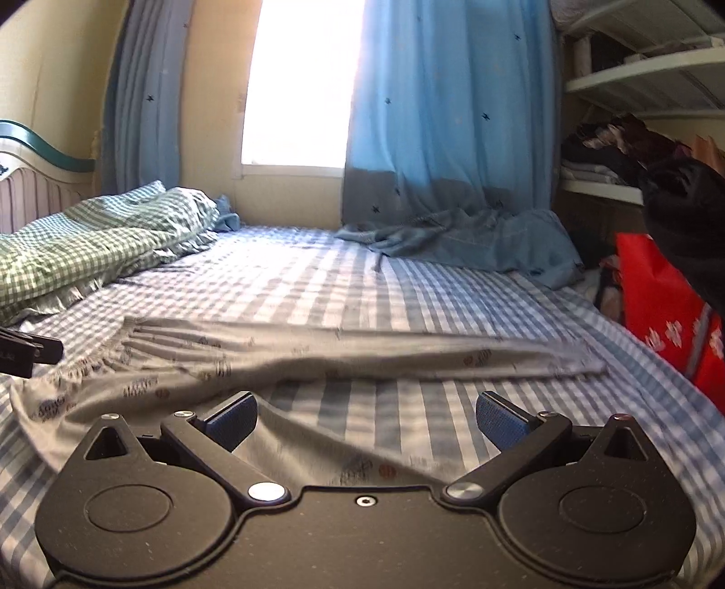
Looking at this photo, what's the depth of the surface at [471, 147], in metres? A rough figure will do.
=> 1.30 metres
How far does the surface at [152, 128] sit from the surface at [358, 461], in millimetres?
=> 1604 millimetres
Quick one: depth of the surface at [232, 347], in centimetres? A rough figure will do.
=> 47 centimetres
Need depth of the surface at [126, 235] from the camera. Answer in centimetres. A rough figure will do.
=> 71 centimetres
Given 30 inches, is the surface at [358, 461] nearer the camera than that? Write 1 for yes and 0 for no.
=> 1
